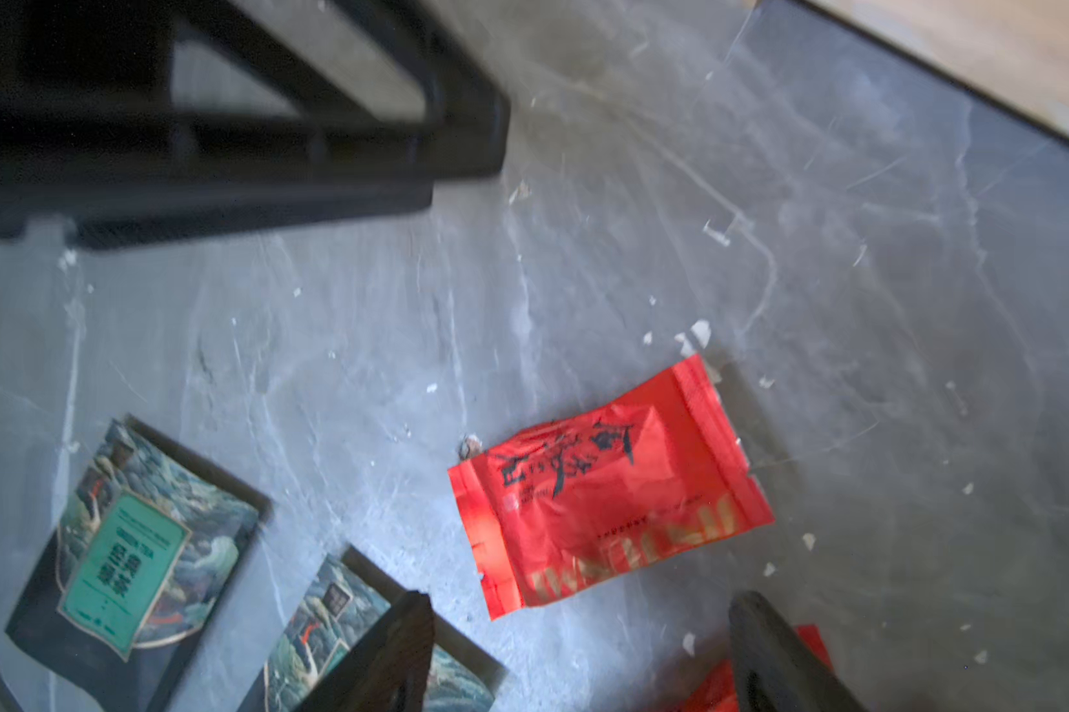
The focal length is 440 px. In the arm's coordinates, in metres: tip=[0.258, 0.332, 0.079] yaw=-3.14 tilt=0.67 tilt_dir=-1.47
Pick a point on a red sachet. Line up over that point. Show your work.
Red sachet: at (627, 484)
Going straight down, the gripper lands at: (588, 562)
Offset right in the image ≈ 0.013 m
Offset up in the image ≈ 0.024 m
Image right, in the arm's axes = (cos(yaw), sin(yaw)) = (cos(-3.14), sin(-3.14)) = (-1.000, -0.002)
Image up, in the arm's axes = (-sin(yaw), cos(yaw)) = (0.002, -1.000)
Move = offset right · image right + offset up · image up = 0.013 · (-1.000, -0.002) + 0.024 · (0.002, -1.000) = (-0.013, -0.024) m
Target = tip + move = (0.258, 0.332) + (-0.013, -0.024) = (0.245, 0.308) m
Length of the move = √((-0.013)² + (-0.024)²) = 0.027 m
Lined up before moving (within 0.02 m)? 0.027 ≥ 0.02, so no
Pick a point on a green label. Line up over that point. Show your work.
Green label: at (141, 538)
Going straight down, the gripper lands at: (588, 562)
Offset right in the image ≈ -0.179 m
Offset up in the image ≈ 0.001 m
Image right, in the arm's axes = (cos(yaw), sin(yaw)) = (cos(-3.14), sin(-3.14)) = (-1.000, -0.002)
Image up, in the arm's axes = (-sin(yaw), cos(yaw)) = (0.002, -1.000)
Move = offset right · image right + offset up · image up = -0.179 · (-1.000, -0.002) + 0.001 · (0.002, -1.000) = (0.179, -0.001) m
Target = tip + move = (0.258, 0.332) + (0.179, -0.001) = (0.437, 0.331) m
Length of the move = √(0.179² + (-0.001)²) = 0.179 m
Lined up before moving (within 0.02 m)? 0.179 ≥ 0.02, so no
